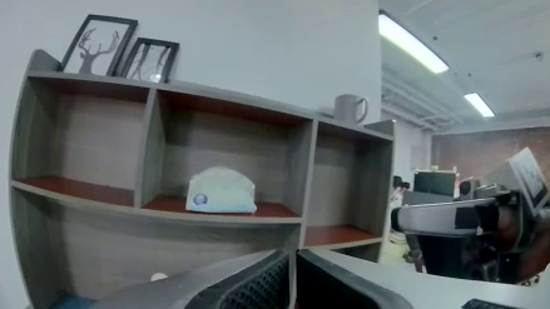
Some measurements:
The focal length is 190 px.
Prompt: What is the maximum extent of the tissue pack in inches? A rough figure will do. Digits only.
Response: 5

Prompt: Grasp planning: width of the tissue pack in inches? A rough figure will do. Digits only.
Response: 3

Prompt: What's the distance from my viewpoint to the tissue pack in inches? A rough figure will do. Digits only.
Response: 13

